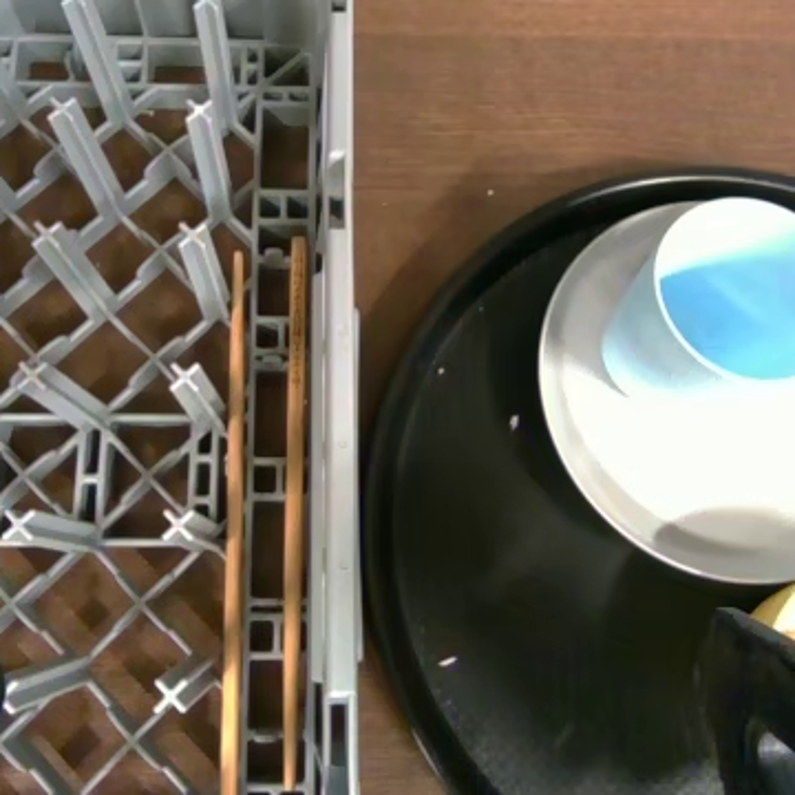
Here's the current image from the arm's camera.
What's the approach-axis offset to the large round black plastic tray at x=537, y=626 from the fingertips in cm? Just the number.
17.5
Work out how far left or right the large round black plastic tray is from the claw. Use cm.
8.3 right
Question for the scene: gripper goes 11 centimeters ahead in its facing direction — is the pale round plate at x=754, y=486 still beyond it?
Yes
Tell the distance of the fingers tips to the blue cup. Use cm. Just the number.
27.9
